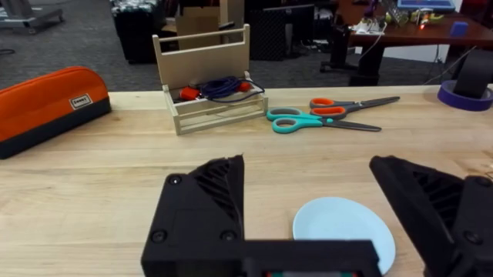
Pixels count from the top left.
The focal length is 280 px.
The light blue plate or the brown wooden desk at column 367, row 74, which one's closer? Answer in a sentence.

The brown wooden desk at column 367, row 74 and the light blue plate differ in depth, and the closer of them is the light blue plate.

